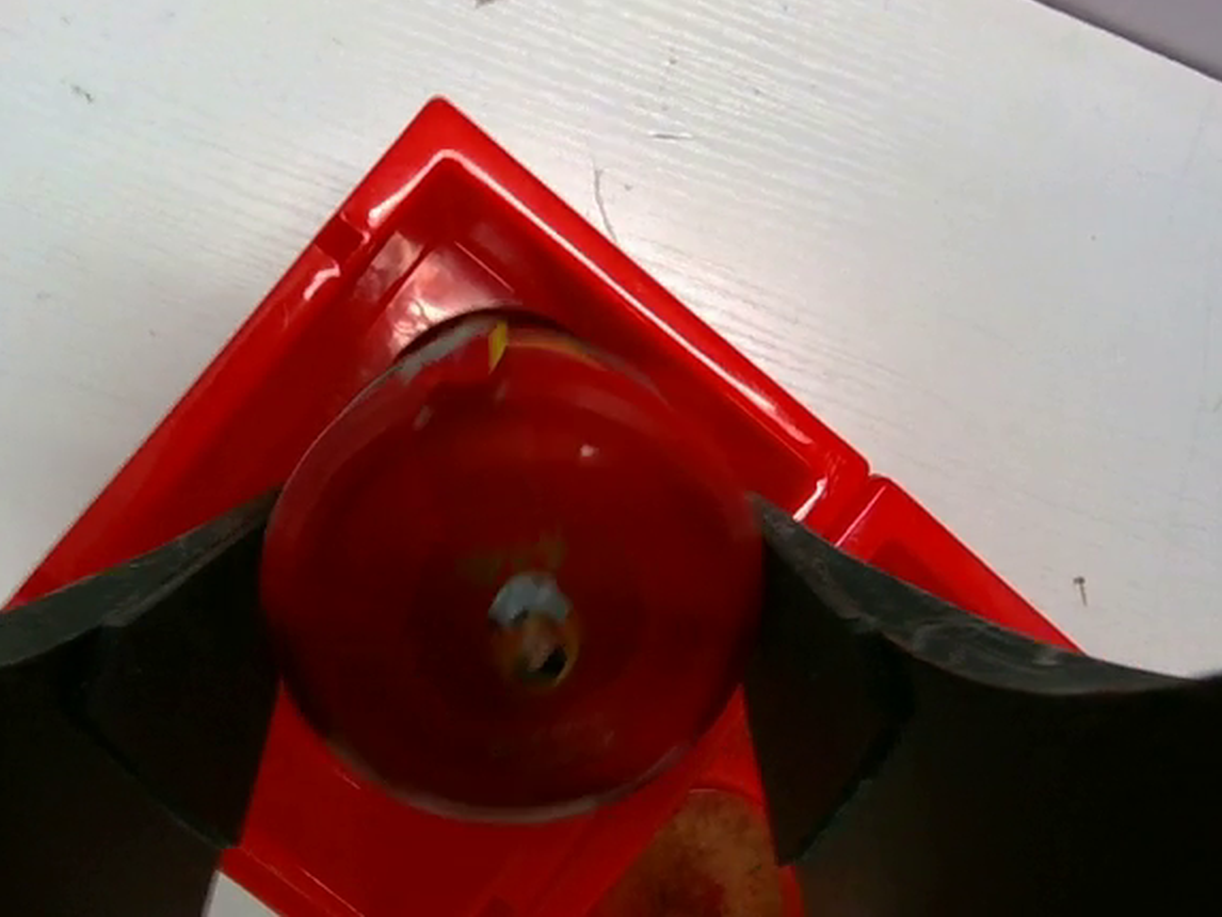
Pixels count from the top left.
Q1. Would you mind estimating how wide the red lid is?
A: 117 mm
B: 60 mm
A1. B

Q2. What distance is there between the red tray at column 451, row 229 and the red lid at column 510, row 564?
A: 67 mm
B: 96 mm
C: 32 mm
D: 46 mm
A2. B

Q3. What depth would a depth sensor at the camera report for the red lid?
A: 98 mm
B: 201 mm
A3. A

